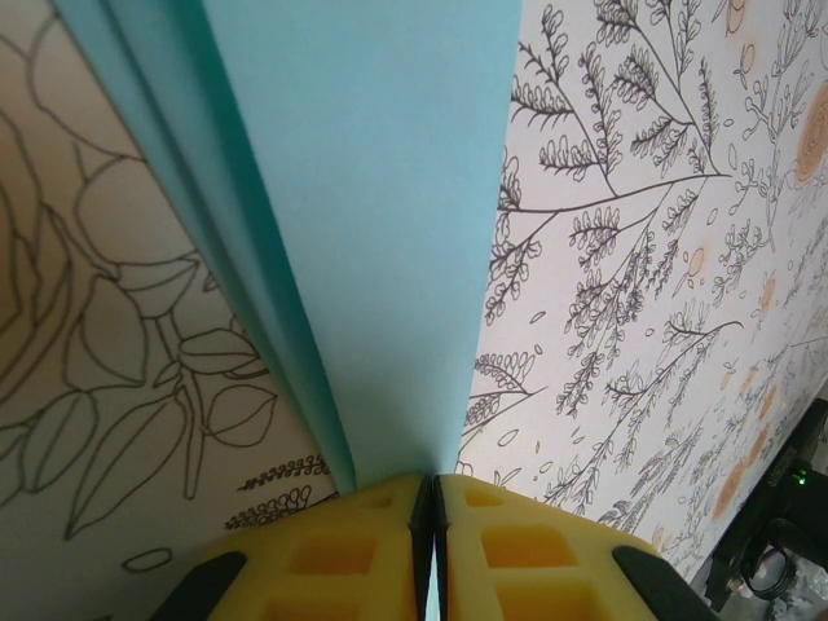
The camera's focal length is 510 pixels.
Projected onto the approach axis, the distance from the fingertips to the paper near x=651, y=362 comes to 60 millimeters.
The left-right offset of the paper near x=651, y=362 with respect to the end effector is 68 millimeters to the right.
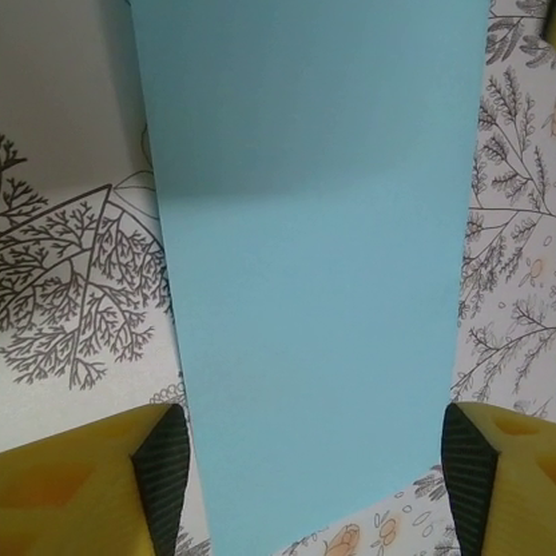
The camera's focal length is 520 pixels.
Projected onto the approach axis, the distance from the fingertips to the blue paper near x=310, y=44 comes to 77 millimeters.
